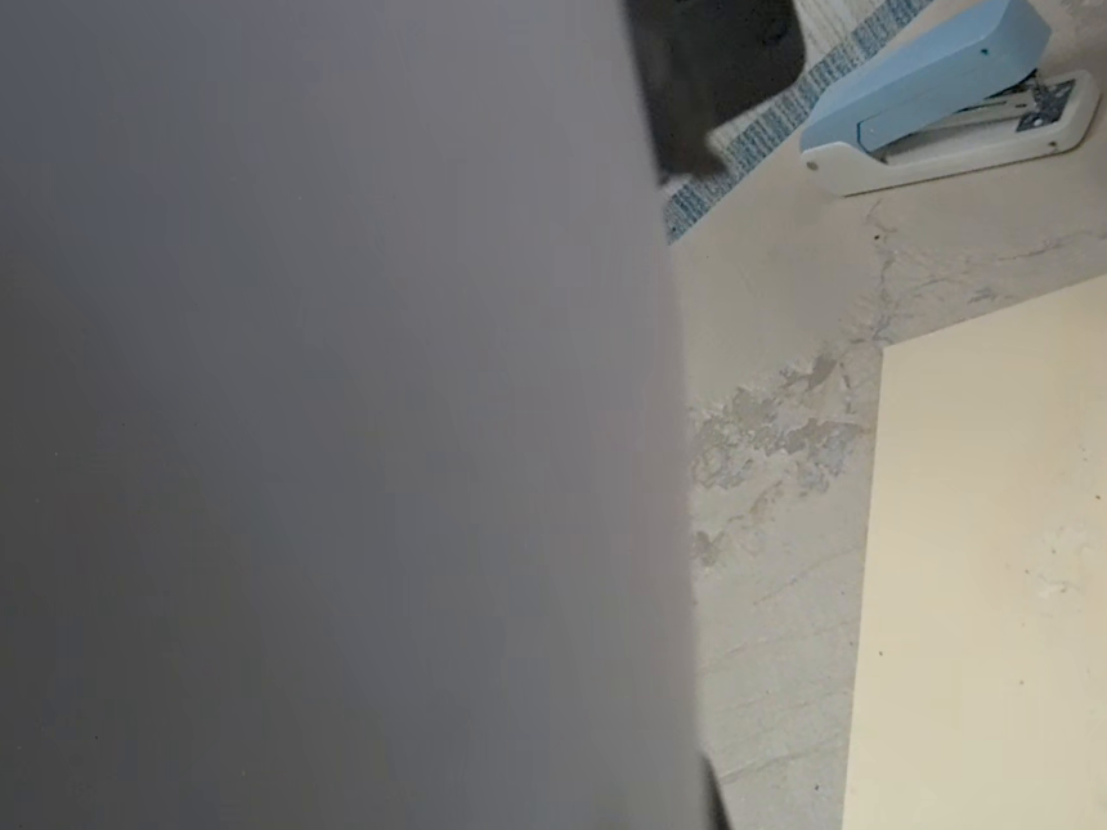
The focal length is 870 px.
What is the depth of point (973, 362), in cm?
35.8
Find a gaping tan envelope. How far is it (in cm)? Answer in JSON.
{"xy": [1089, 765], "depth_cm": 23.8}
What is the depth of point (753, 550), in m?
0.38
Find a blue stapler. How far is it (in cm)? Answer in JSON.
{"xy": [951, 106], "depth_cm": 41.4}
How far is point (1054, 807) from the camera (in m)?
0.24
